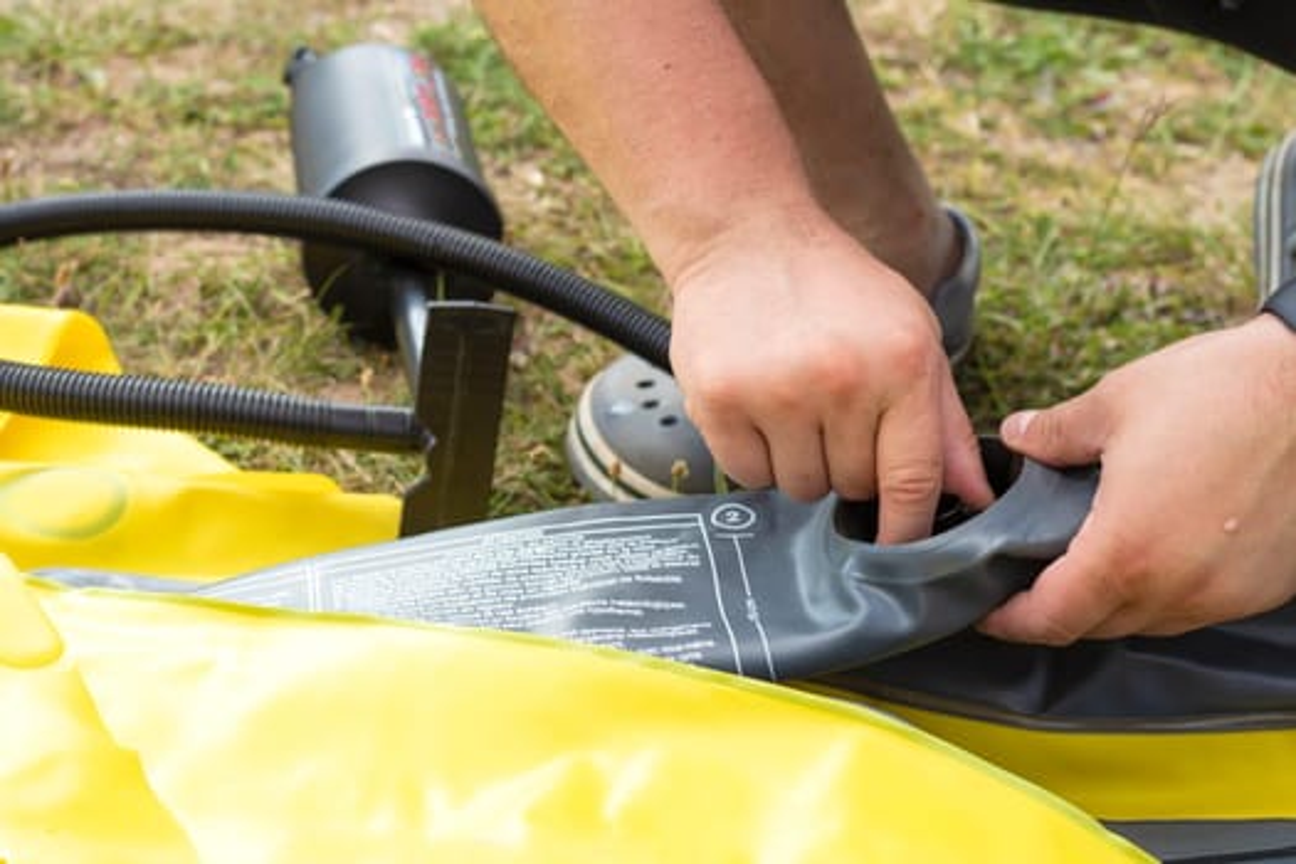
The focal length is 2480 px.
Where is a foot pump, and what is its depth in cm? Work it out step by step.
Position in the image: (388, 297)
Opposite edges: (354, 45), (472, 519)
Size in the image = √((472 − 354)² + (519 − 45)²) = 488 px
Actual size ≈ 29.0 cm
Distance from the camera = focal length × actual size / size in the image = 2480 × 29.0 / 488 = 147.4 cm
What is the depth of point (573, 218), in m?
1.74
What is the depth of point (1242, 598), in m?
1.00
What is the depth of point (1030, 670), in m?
1.06
